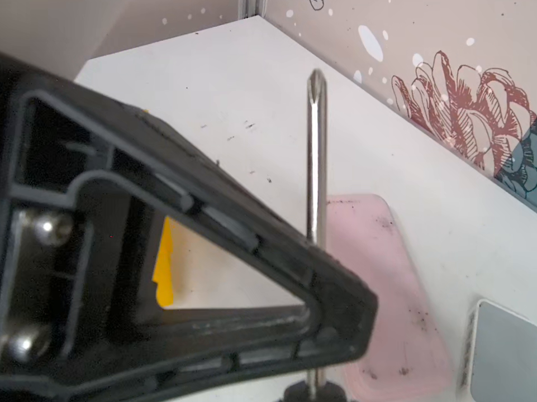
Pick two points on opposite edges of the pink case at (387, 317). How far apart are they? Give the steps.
Real size ≈ 20.0 cm
Edge pixels: (365, 194), (403, 400)
Size in pixels = √((403 − 365)² + (400 − 194)²) = 209 px
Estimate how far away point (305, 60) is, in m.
0.652
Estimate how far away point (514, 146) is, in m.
0.543
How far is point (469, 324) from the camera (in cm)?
38.3
